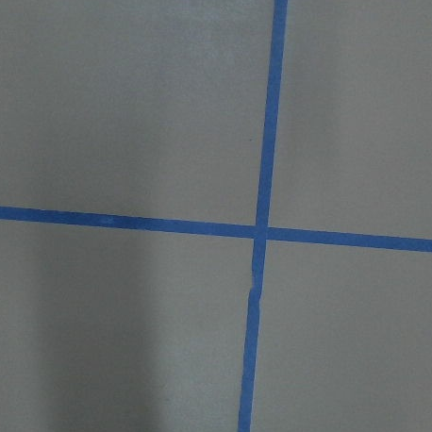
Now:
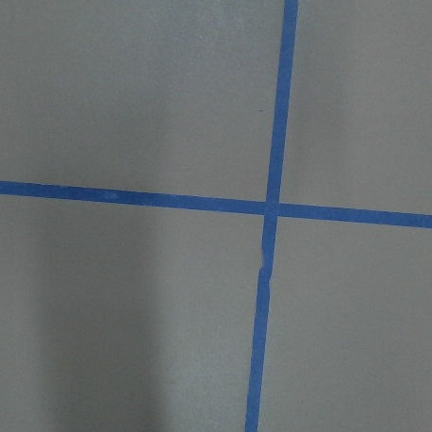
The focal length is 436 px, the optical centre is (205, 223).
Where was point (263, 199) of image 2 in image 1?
[253, 223]
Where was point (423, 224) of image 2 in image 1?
[405, 246]
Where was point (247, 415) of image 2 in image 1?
[238, 431]
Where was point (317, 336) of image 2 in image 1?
[305, 354]
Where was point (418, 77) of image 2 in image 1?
[398, 108]
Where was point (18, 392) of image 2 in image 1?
[17, 410]
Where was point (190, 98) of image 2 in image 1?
[182, 128]
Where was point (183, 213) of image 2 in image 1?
[176, 237]
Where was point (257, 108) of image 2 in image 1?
[246, 137]
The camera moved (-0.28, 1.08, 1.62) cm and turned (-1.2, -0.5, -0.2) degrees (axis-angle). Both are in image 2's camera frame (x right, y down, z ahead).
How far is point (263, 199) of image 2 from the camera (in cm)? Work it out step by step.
Match in image 1: (253, 223)
Lens distortion: small
Without the rotation = (253, 223) rotated by (1.2, 0.5, 0.2) degrees = (257, 214)
Disparity in y = 214 - 199 = 15 px
Pixels from centre = 214 - 223 = -9 px
Depth = (focal length × move down - pixels from centre × move ahead) / disparity = (436 × 1.08 - (-9) × 1.62) / 15 = (470.88 - (-14.58)) / 15 = 485.46 / 15 = 32.4 cm
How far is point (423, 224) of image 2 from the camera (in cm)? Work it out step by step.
Match in image 1: (405, 246)
Lens distortion: small
Without the rotation = (405, 246) rotated by (1.2, 0.5, 0.2) degrees = (409, 238)
Disparity in x = 409 - 423 = -14 px
Pixels from centre = 409 - 205 = 204 px
Depth = (focal length × move right - pixels from centre × move ahead) / disparity = (436 × (-0.28) - 204 × 1.62) / (-14) = (-122.08 - 330.48) / (-14) = -452.56 / (-14) = 32.3 cm
